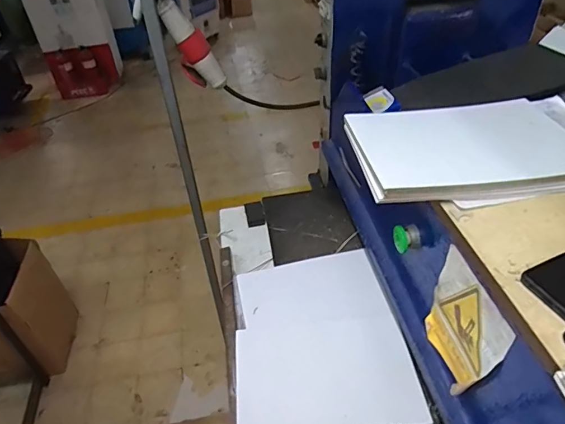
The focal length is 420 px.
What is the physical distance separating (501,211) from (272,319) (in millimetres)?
476

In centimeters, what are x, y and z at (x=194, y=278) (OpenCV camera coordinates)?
(-45.2, 34.2, 212.0)

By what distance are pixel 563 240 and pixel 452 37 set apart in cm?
59.0

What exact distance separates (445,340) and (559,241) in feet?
0.59

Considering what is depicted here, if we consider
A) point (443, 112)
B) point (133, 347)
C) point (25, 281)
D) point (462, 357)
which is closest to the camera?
point (462, 357)

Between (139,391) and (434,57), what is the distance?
161.5cm

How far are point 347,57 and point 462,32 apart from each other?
245mm

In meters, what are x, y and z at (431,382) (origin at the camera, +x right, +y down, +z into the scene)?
(0.203, 0.233, 0.572)

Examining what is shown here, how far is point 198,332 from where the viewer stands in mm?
1913

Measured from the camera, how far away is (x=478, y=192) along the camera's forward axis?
0.55 meters

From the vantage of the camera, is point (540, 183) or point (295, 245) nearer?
point (540, 183)

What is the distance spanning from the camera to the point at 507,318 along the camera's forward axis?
405 millimetres

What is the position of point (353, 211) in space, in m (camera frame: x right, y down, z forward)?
(0.144, -0.001, 0.850)

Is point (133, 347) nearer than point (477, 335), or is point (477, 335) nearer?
point (477, 335)

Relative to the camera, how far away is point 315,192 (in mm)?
1117

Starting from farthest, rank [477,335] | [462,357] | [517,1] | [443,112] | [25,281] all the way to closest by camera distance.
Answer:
1. [25,281]
2. [517,1]
3. [443,112]
4. [462,357]
5. [477,335]

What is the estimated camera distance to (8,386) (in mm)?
1730

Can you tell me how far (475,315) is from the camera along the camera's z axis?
0.47 m

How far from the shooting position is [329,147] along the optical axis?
1.01 metres

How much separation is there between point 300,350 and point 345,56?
0.62 meters

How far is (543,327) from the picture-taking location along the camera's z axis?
0.40 meters

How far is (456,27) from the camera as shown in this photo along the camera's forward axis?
897mm

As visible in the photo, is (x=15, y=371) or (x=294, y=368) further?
(x=15, y=371)
